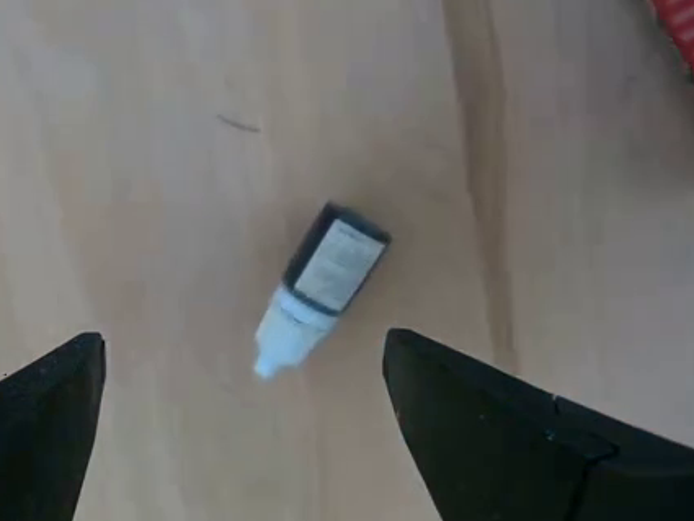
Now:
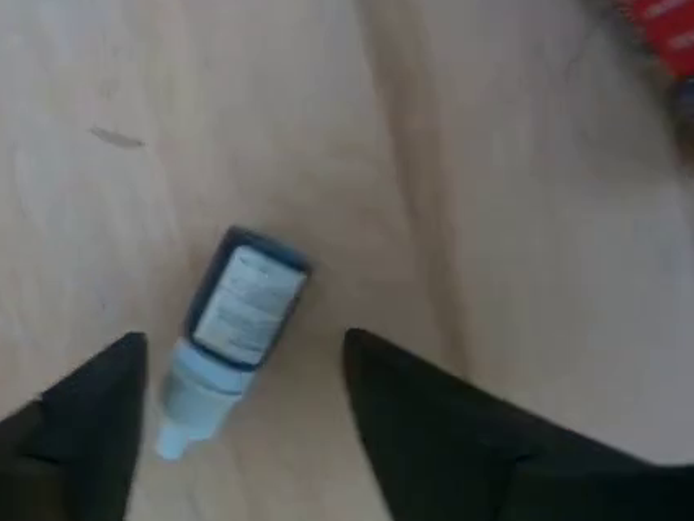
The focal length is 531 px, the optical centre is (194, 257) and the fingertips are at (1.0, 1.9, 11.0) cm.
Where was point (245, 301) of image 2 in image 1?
[336, 262]
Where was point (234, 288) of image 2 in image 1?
[328, 252]
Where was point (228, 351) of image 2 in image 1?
[319, 299]
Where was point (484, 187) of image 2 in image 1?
[540, 182]
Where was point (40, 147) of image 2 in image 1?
[172, 130]
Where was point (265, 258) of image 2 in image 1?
[353, 228]
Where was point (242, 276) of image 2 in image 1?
[335, 243]
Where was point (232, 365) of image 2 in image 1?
[321, 310]
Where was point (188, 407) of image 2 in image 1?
[282, 340]
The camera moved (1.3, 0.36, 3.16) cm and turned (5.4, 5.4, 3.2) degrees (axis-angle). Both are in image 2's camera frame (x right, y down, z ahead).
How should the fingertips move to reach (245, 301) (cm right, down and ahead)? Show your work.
Match in image 1: (336, 262)
Lens distortion: small
With the camera's turn undone = (336, 262) rotated by (-5.4, -5.4, -3.2) degrees = (286, 305)
Disparity in x = 286 - 245 = 41 px
Pixels from centre = 286 - 194 = 92 px
Depth = (focal length * move right - pixels from centre * move ahead) / disparity = (531 * 1.3 - 92 * 3.16) / 41 = (690.3 - 290.72) / 41 = 399.58 / 41 = 9.7 cm
Right of the camera = (x - centre x) * depth / focal length = (245 - 194) * 9.7 / 531 = 0.9 cm
Down from the camera = (y - centre y) * depth / focal length = (301 - 257) * 9.7 / 531 = 0.8 cm
Offset = (right, down, depth) - fingertips = (0.9, 0.8, 9.7) - (1.0, 1.9, 11.0) = (-0.1, -1.1, -1.3) cm
Would the fingertips close on that exact spot? maybe
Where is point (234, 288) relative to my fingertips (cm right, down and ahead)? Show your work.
Match in image 1: (328, 252)
Lens distortion: small
With the camera's turn undone = (328, 252) rotated by (-5.4, -5.4, -3.2) degrees = (277, 296)
Disparity in x = 277 - 234 = 43 px
Pixels from centre = 277 - 194 = 83 px
Depth = (focal length * move right - pixels from centre * move ahead) / disparity = (531 * 1.3 - 83 * 3.16) / 43 = (690.3 - 262.28) / 43 = 428.02 / 43 = 10.0 cm
Right of the camera = (x - centre x) * depth / focal length = (234 - 194) * 10.0 / 531 = 0.8 cm
Down from the camera = (y - centre y) * depth / focal length = (288 - 257) * 10.0 / 531 = 0.6 cm
Offset = (right, down, depth) - fingertips = (0.8, 0.6, 10.0) - (1.0, 1.9, 11.0) = (-0.2, -1.3, -1.0) cm
Would the fingertips close on that exact spot? maybe
